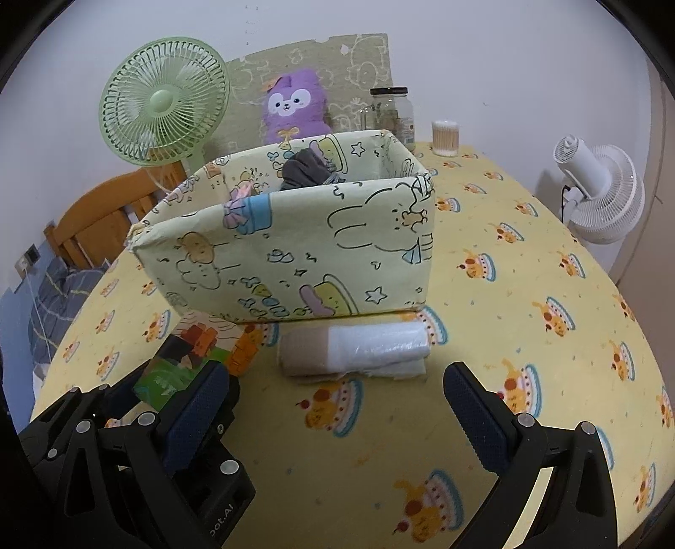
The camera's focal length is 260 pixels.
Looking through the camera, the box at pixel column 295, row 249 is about 14.1 cm away.
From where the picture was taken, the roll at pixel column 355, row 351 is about 15.1 cm away.
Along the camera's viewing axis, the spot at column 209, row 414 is 8.6 cm out.
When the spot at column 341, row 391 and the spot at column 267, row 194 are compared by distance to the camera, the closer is the spot at column 267, row 194.
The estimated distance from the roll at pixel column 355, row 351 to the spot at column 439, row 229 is 16.7 cm.
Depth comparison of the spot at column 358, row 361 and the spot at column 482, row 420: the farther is the spot at column 358, row 361.
